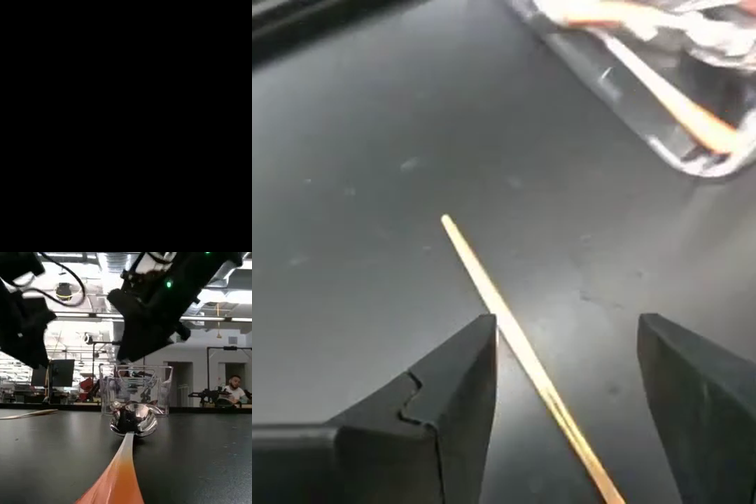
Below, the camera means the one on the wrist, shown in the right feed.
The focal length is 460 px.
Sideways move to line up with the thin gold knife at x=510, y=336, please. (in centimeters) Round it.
It's 2 cm left.
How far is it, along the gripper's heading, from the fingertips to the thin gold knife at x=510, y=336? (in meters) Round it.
Estimated 0.08 m.
